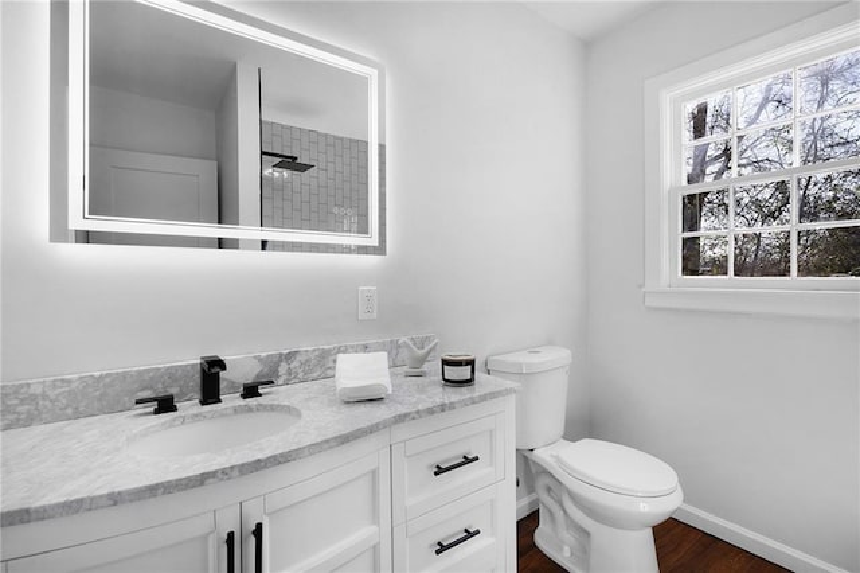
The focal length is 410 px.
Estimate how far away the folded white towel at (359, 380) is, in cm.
119.7
